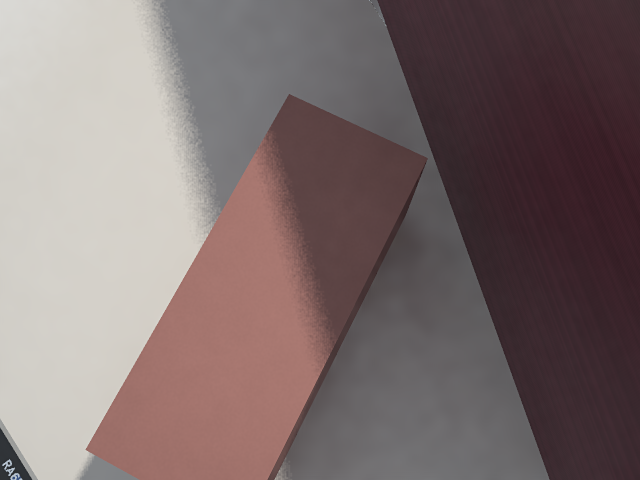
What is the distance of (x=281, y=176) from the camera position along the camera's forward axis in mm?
190

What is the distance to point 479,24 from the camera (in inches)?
6.77

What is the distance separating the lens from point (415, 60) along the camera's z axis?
23.4cm

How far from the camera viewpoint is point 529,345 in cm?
20.0

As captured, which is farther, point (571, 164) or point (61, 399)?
point (61, 399)

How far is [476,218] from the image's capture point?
0.216 metres

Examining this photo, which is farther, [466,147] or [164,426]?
[466,147]

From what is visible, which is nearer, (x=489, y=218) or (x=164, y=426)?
(x=164, y=426)

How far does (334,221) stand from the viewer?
18.6cm

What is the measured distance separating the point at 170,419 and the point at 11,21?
0.545ft

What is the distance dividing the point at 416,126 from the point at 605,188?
0.390 ft

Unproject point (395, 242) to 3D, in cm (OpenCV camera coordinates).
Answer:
(2.5, 0.1, 23.6)

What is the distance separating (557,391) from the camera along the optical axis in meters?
0.188

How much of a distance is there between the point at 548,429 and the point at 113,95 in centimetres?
17.8

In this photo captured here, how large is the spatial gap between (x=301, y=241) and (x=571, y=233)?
0.217ft

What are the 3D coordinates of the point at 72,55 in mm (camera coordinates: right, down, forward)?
(-87, -65, 254)

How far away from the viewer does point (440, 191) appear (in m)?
0.241

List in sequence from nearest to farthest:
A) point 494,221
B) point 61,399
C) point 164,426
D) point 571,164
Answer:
point 571,164, point 164,426, point 494,221, point 61,399

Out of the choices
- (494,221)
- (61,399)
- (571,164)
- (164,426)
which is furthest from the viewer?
(61,399)

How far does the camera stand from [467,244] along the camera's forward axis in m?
0.233

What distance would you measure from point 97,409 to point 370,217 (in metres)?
0.105

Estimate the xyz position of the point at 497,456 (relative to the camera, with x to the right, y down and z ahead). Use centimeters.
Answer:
(5.4, 6.5, 21.7)
